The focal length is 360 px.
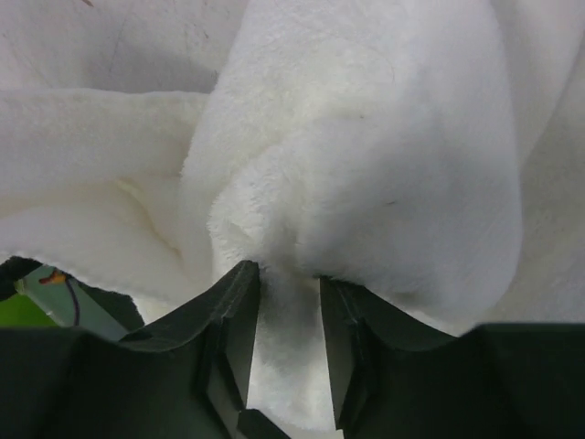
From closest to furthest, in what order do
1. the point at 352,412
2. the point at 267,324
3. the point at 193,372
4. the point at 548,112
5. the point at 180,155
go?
1. the point at 193,372
2. the point at 352,412
3. the point at 548,112
4. the point at 267,324
5. the point at 180,155

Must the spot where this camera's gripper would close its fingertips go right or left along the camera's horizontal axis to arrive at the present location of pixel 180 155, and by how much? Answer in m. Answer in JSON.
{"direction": "left", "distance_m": 0.055}

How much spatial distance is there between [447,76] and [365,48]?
0.025 metres

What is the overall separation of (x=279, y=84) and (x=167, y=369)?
0.102 m

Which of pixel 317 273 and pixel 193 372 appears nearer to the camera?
pixel 193 372

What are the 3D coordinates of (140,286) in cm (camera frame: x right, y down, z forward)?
(-6.7, 3.0, 15.9)

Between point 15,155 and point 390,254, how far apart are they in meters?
0.152

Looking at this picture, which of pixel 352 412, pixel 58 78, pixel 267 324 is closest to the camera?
pixel 352 412

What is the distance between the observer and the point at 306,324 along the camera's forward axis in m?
0.148

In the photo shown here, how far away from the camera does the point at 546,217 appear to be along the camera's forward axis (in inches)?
5.13

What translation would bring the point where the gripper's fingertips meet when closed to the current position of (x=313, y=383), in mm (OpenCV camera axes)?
(13, 55, 10)

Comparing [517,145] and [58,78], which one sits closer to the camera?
[517,145]

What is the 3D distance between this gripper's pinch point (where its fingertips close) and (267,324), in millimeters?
26

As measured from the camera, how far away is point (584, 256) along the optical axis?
13.1 centimetres

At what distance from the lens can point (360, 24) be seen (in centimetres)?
10.5

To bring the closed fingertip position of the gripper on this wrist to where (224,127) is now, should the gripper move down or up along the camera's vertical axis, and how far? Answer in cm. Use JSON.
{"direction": "up", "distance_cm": 5.4}

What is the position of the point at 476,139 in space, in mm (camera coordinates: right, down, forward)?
(55, -23, 105)

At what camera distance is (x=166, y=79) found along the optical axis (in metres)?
0.199

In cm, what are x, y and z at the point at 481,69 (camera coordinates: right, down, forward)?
(5.3, -4.1, 9.9)

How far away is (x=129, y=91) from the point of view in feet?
0.732

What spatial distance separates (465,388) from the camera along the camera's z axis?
3.9cm

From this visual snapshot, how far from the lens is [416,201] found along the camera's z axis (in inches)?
4.39

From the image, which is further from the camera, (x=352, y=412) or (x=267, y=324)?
(x=267, y=324)

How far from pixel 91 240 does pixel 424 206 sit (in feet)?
0.452

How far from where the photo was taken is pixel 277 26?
0.390ft

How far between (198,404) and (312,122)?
8.8cm

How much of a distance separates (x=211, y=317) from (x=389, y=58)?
0.086 meters
